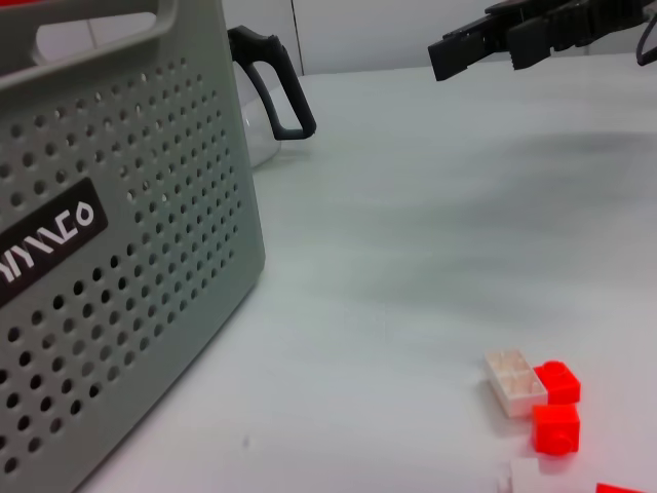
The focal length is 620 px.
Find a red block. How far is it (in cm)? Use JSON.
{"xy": [555, 423], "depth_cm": 23.2}
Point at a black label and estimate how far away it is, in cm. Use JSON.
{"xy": [37, 243], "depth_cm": 21.8}
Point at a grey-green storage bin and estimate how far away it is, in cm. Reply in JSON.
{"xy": [130, 238], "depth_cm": 26.1}
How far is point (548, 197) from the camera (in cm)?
43.2
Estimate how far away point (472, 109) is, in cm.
64.0
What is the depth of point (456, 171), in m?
0.500
